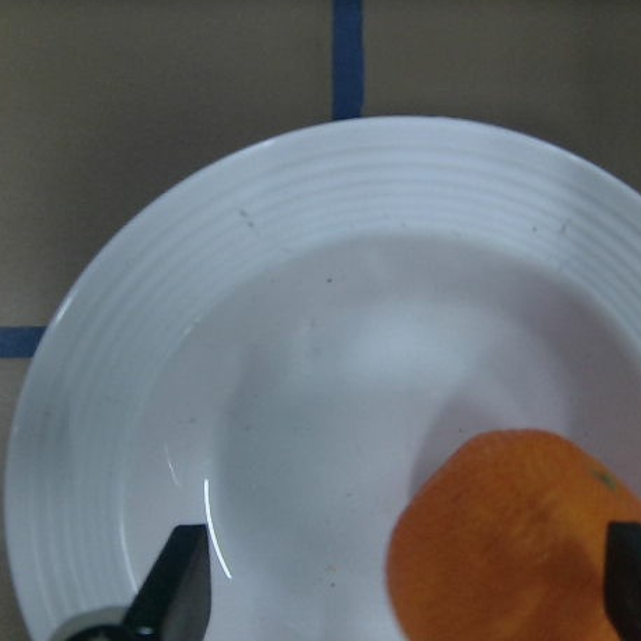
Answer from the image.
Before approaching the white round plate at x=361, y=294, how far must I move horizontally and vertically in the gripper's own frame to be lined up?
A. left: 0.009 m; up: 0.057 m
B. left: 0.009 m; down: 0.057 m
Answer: A. left: 0.009 m; up: 0.057 m
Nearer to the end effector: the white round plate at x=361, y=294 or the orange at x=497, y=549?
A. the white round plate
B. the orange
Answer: B. the orange
